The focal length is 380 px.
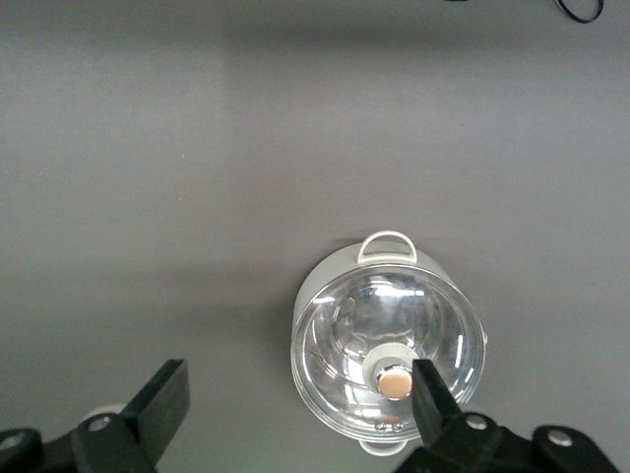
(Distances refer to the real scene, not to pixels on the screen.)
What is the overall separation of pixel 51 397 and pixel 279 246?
455mm

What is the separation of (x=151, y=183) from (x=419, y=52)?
0.426 m

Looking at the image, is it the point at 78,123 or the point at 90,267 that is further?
the point at 90,267

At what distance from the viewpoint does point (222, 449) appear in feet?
2.102

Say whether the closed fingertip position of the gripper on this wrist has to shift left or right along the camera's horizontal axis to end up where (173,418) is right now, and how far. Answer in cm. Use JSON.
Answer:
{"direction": "left", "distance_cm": 4.3}

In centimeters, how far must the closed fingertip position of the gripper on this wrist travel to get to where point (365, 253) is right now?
31.7

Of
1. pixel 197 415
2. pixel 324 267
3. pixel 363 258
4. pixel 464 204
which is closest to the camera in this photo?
pixel 363 258

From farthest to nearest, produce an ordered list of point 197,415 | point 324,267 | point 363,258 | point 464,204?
1. point 197,415
2. point 464,204
3. point 324,267
4. point 363,258

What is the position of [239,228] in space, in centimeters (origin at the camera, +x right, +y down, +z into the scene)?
(-11.6, -1.5, 56.9)

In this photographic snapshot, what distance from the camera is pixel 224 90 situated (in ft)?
1.751

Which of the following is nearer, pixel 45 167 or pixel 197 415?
pixel 45 167

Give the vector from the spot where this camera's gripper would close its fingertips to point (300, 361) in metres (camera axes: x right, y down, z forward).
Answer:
(-0.011, 0.095, 0.314)

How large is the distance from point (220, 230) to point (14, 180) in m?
0.311

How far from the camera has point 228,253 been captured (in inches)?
22.70

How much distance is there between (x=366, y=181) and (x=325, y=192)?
0.205ft

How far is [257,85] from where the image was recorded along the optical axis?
533 millimetres

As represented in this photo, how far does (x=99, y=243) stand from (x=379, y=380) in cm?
45.2

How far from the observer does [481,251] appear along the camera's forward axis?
0.578 meters

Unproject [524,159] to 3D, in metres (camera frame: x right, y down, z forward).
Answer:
(0.301, -0.115, 0.552)

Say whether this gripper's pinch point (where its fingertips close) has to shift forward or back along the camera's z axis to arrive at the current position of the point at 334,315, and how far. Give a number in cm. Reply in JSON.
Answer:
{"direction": "forward", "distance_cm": 39.3}

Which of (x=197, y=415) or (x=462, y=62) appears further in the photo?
(x=197, y=415)

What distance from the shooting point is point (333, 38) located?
1.713 ft

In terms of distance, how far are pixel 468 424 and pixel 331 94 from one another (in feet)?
1.641

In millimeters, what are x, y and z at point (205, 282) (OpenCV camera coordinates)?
(-173, 68, 585)

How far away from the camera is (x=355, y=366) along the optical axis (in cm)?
55.5

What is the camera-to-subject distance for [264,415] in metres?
0.628

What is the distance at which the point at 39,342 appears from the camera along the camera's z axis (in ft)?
1.974
